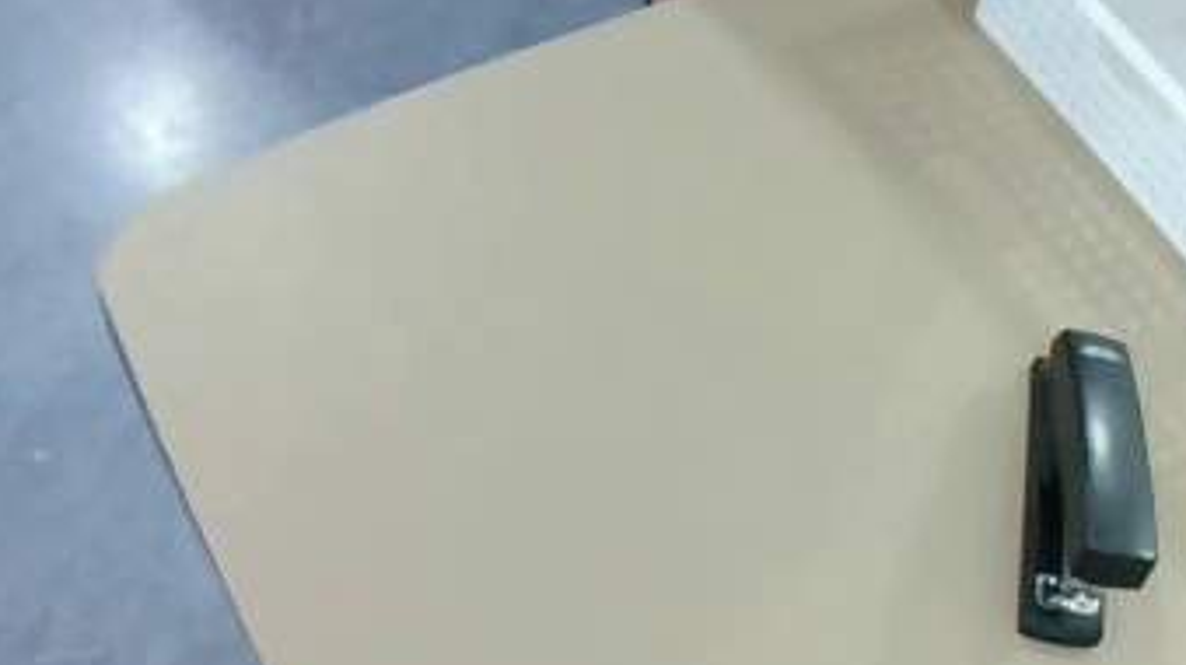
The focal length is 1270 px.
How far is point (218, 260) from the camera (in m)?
0.482
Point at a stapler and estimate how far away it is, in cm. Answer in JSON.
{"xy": [1093, 484], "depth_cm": 42.7}
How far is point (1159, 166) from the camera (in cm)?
52.9
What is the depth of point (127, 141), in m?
1.589
